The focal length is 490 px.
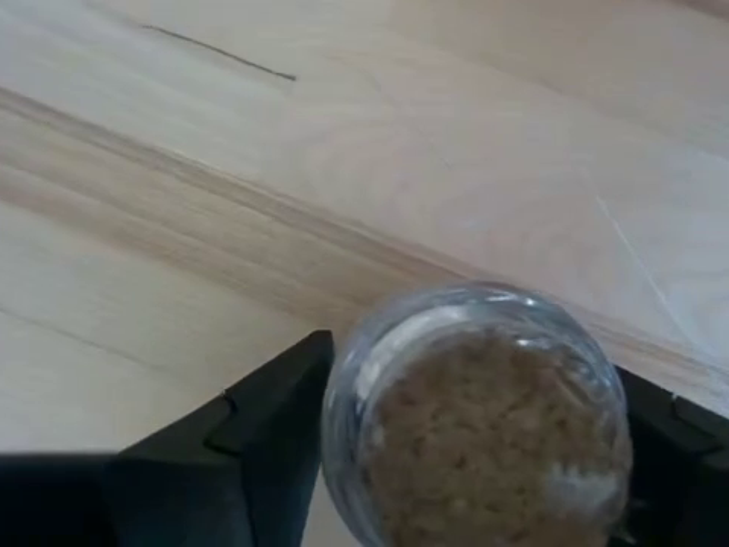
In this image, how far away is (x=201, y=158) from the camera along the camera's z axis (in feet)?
0.376

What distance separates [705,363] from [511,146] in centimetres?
6.8

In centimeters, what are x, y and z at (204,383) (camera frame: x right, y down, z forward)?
(-3.6, 2.5, 11.3)

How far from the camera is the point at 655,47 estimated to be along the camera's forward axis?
0.113 m

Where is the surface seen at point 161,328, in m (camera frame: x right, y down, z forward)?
(-0.045, 0.012, 0.114)

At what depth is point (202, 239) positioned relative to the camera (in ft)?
0.374

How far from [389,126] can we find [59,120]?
75 millimetres

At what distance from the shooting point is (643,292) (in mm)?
112

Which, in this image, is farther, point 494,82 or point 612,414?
point 494,82

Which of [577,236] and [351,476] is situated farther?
[577,236]

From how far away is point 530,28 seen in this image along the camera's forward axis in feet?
0.374

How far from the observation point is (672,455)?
2.36 inches

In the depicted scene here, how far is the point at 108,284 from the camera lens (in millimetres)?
114

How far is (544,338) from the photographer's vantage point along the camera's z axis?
7.0 centimetres

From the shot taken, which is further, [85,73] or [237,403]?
[85,73]

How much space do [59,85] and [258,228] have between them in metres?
0.056

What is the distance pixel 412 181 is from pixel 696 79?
0.073 meters

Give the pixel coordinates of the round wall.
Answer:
(348, 411)
